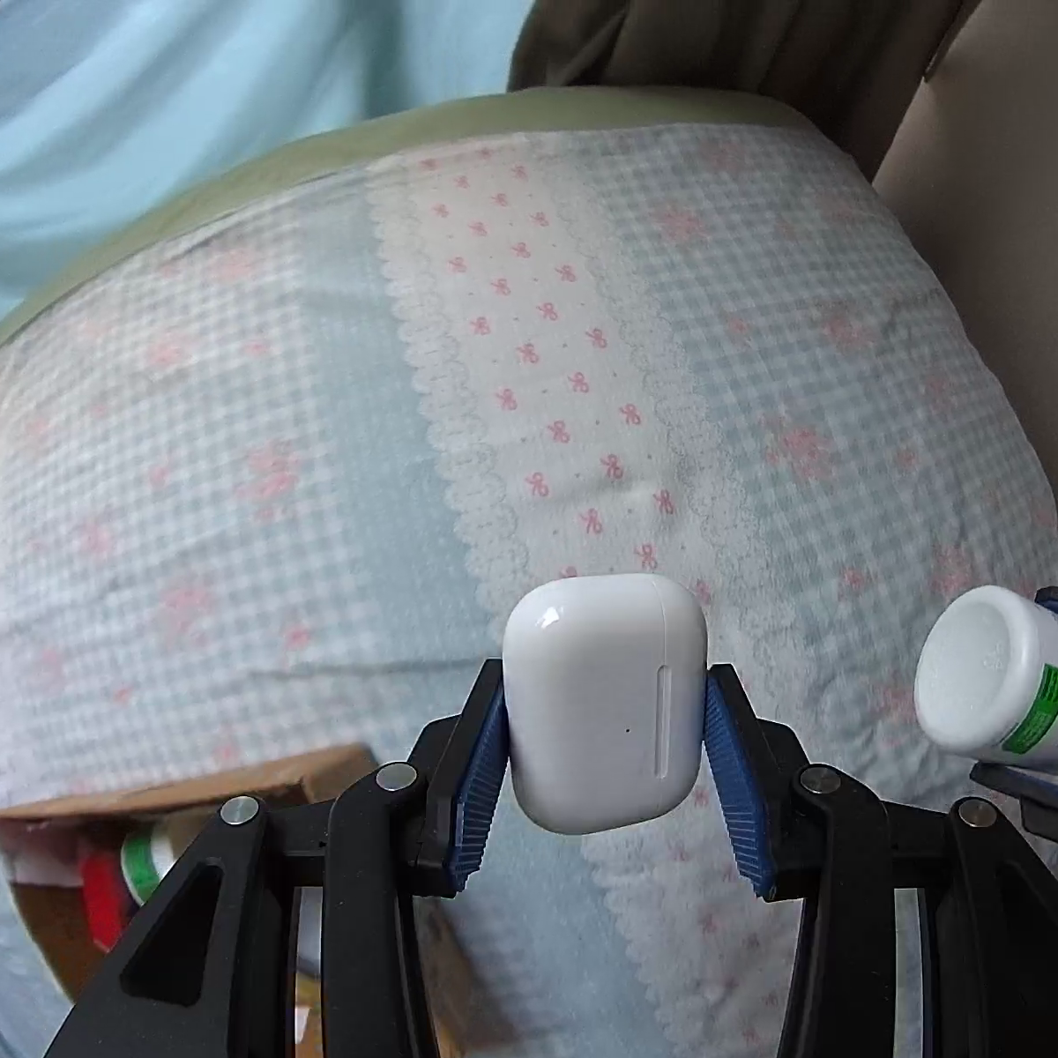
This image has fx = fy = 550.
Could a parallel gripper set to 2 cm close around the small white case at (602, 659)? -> No.
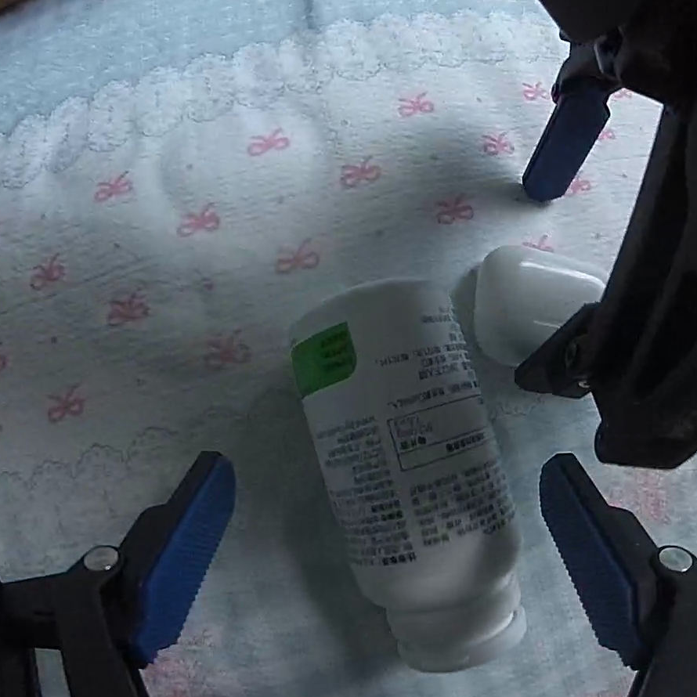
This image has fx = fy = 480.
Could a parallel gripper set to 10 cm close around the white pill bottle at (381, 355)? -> Yes.
